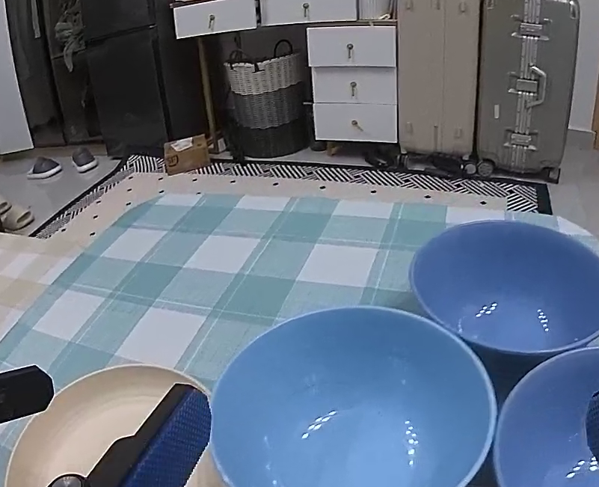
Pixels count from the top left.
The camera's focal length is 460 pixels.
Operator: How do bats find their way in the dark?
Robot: Many bats use echolocation, making sounds and listening for the echoes.
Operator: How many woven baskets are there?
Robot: One
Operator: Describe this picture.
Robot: Several bowls sit on a checked cloth in front of a robot gripper, with white drawers, a woven basket and suitcases in the background.
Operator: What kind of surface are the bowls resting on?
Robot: They are on a surface covered with a green and white checked cloth.
Operator: Estimate the real-world distance between point [99, 340] and the point located at [153, 261].
Robot: 0.15m
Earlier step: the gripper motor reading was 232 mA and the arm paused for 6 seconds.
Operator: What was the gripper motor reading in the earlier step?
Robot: 232 mA
Operator: Depth order question: does the point located at [153, 261] come after point [589, 215] going away from the camera? (yes/no)
Robot: No
